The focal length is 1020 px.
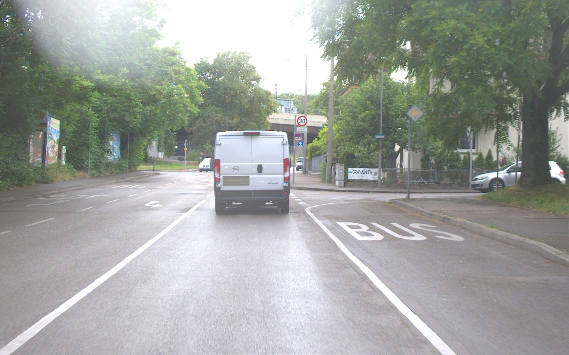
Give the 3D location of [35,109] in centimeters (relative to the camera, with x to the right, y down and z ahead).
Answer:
(-969, -251, 3983)

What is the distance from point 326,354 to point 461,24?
2085 cm

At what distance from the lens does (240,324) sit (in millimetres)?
9346

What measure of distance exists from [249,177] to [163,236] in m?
6.97

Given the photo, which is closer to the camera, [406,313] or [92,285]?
[406,313]

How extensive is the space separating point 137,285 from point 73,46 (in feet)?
76.7

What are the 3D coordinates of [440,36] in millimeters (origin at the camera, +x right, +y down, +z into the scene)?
(4812, -4179, 30976)

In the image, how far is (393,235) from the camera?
19.9 m

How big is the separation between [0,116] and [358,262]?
28234mm

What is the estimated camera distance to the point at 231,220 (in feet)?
79.5

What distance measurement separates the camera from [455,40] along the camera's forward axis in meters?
27.9

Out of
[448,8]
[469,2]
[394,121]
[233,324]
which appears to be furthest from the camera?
[394,121]

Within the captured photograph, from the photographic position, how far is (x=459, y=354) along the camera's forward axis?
26.4ft

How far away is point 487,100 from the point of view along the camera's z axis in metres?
28.4

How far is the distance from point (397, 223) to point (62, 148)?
32.8m

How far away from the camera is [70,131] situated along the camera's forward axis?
54.9m

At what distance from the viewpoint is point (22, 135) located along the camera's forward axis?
134 ft

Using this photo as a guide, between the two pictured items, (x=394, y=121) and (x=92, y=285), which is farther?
(x=394, y=121)

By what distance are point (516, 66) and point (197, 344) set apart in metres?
21.3

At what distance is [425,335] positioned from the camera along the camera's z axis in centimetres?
887

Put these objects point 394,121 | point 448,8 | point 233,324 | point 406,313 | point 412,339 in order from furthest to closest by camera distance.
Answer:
1. point 394,121
2. point 448,8
3. point 406,313
4. point 233,324
5. point 412,339

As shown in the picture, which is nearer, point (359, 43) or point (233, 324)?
point (233, 324)

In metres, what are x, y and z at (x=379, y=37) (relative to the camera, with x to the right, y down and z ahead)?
(3.15, -4.40, 32.95)
